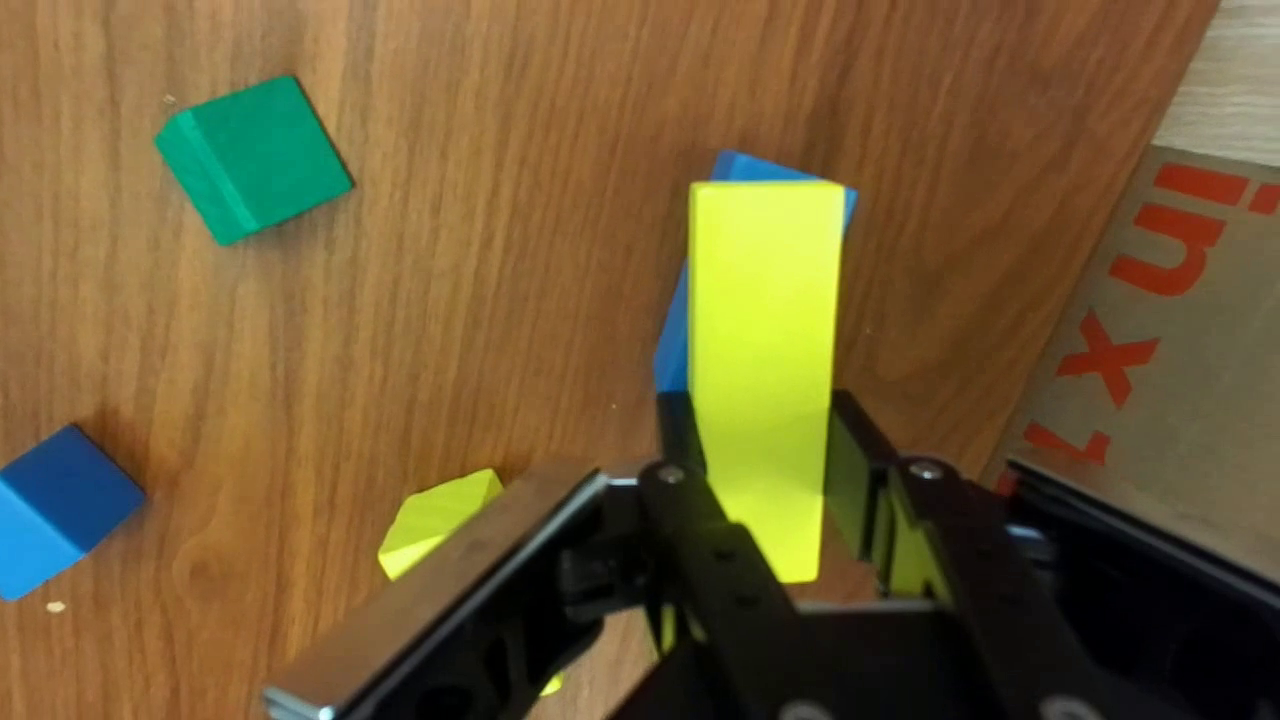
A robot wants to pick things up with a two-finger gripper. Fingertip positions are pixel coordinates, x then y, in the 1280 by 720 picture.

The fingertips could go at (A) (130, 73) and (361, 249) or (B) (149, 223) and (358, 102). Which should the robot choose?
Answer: A

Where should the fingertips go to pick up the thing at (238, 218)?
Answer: [[189, 57], [310, 260]]

